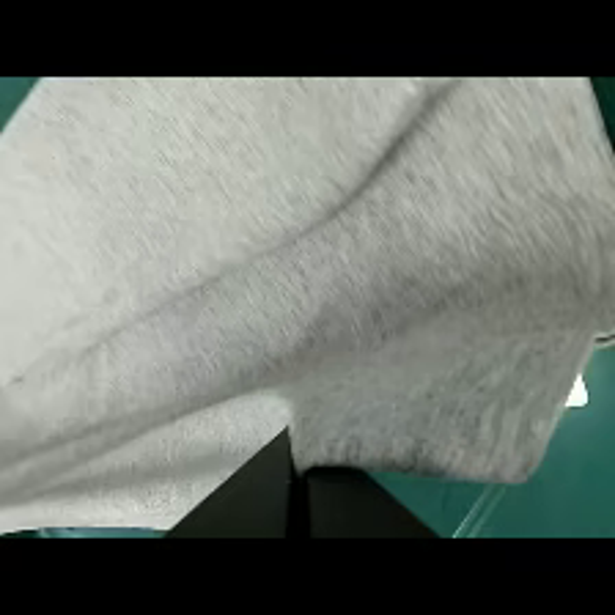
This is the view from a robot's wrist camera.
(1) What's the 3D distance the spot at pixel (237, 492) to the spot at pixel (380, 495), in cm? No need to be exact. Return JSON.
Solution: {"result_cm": 3}
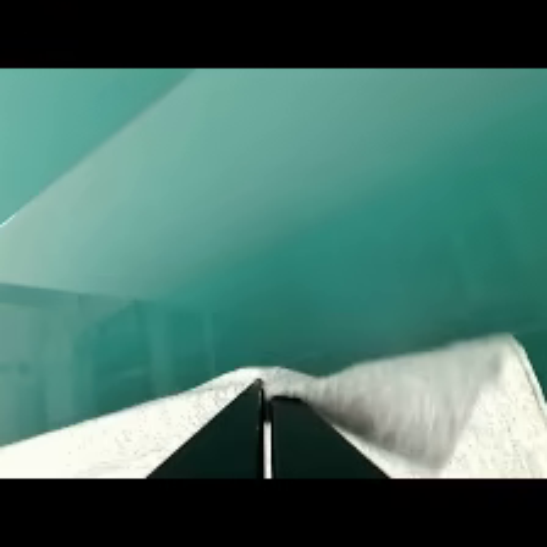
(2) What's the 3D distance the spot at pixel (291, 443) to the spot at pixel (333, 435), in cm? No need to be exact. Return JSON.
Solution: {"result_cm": 1}
